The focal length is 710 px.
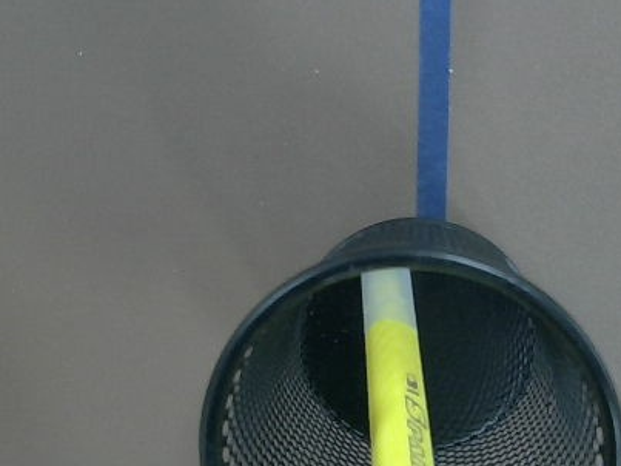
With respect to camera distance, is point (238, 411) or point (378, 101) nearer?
point (238, 411)

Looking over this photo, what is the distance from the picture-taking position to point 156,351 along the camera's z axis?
25.8cm

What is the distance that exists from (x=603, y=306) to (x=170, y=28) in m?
0.171

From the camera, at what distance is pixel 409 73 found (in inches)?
9.16

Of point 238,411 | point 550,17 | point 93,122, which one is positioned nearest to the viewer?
point 238,411

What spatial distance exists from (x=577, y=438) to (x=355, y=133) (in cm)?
11.9

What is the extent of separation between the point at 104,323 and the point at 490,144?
0.148 metres

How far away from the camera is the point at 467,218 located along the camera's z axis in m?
0.235

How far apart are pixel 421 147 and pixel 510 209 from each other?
1.42 inches

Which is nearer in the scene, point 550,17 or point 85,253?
point 550,17

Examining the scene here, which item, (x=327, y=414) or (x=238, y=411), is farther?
(x=327, y=414)

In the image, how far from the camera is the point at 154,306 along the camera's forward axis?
0.256 m

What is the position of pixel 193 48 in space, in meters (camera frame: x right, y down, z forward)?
(-0.038, -0.061, 0.243)

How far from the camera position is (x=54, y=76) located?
0.251 meters

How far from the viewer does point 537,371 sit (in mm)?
224

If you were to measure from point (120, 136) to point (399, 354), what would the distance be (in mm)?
127

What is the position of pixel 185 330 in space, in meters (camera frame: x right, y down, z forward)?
(-0.044, 0.035, 0.255)

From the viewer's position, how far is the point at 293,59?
238mm

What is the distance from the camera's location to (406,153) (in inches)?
9.29

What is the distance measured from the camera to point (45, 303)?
0.858ft

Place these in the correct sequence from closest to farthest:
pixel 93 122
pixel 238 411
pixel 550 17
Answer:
pixel 238 411 < pixel 550 17 < pixel 93 122

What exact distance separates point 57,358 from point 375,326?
13.0 cm

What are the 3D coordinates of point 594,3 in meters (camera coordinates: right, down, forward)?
(0.089, -0.072, 0.221)
